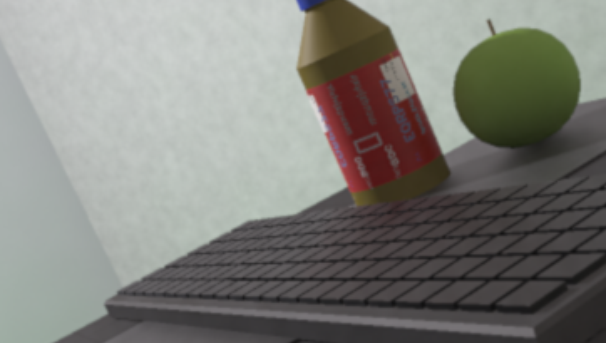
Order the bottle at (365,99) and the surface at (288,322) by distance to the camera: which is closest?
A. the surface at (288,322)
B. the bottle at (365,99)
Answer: A
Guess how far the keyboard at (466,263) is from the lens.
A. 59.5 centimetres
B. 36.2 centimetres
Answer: B
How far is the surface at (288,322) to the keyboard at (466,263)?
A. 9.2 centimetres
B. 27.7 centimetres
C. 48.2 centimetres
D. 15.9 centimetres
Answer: A
